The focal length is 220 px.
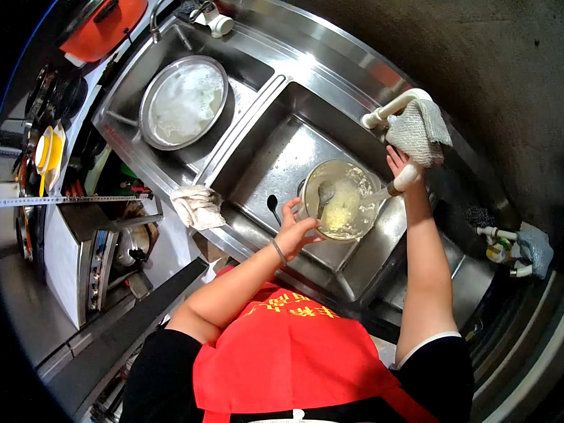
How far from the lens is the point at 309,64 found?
48.7 cm

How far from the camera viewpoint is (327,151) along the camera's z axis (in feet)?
2.516

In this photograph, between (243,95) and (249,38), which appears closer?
(249,38)

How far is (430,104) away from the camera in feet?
0.632

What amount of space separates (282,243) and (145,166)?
0.497 m

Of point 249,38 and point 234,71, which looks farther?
point 234,71

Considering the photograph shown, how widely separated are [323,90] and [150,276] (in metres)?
1.660

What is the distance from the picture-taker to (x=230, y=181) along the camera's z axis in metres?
0.746

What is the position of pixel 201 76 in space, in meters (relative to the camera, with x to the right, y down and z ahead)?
(-0.327, -0.497, 0.660)

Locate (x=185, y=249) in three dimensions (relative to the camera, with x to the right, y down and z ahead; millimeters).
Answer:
(-654, 255, 1342)

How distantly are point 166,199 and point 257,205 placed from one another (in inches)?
13.22

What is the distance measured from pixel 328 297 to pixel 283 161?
47.9 centimetres

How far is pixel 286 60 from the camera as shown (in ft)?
1.601

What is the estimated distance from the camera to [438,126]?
0.615 ft

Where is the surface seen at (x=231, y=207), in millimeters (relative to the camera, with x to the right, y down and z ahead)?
(-184, -13, 774)

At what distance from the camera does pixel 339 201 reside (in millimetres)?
511

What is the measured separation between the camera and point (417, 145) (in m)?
0.211

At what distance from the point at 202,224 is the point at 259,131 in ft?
1.235

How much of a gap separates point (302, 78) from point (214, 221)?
1.434 feet

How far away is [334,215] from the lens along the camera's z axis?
513 mm
